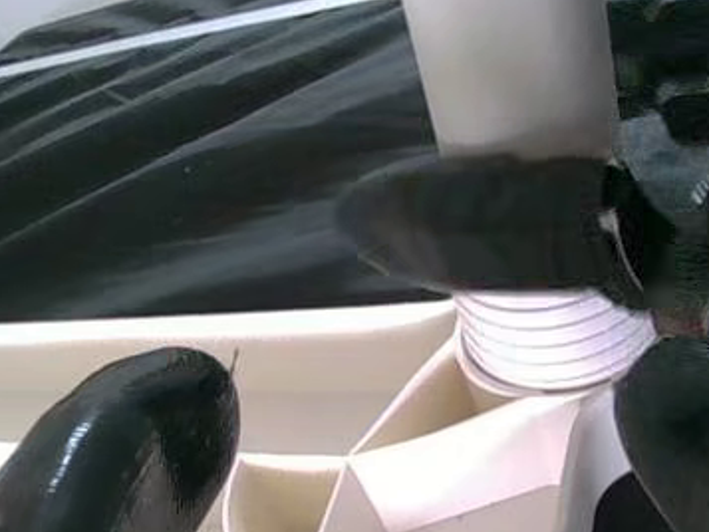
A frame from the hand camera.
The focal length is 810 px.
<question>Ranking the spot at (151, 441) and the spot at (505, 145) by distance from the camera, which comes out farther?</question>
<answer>the spot at (505, 145)</answer>
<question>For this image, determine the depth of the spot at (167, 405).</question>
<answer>around 3.2 inches</answer>
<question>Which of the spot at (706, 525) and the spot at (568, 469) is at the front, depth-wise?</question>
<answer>the spot at (706, 525)</answer>
